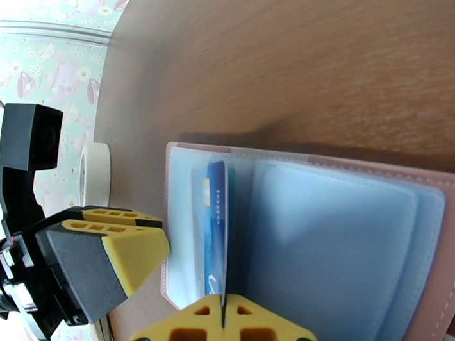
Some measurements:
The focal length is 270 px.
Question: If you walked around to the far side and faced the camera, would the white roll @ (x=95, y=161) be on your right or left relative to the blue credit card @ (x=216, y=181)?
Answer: right

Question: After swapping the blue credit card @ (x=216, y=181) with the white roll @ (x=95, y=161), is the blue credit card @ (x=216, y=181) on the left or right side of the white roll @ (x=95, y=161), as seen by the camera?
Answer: left

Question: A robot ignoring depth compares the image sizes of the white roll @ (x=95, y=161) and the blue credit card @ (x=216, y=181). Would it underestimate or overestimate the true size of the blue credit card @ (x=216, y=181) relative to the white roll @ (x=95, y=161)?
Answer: overestimate

